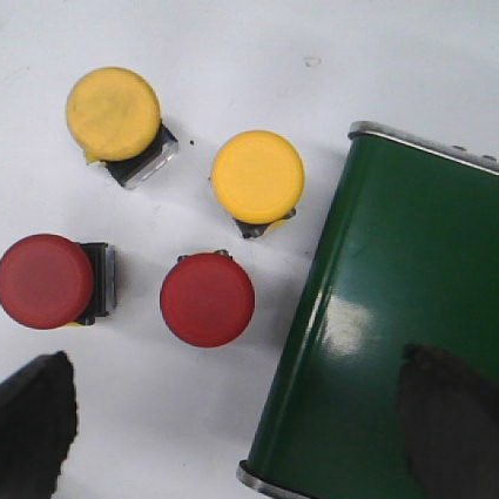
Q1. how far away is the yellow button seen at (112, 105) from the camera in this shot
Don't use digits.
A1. twenty-three centimetres

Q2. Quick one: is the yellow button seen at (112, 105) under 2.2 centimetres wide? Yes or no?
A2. no

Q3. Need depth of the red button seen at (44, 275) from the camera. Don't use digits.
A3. twenty-three centimetres

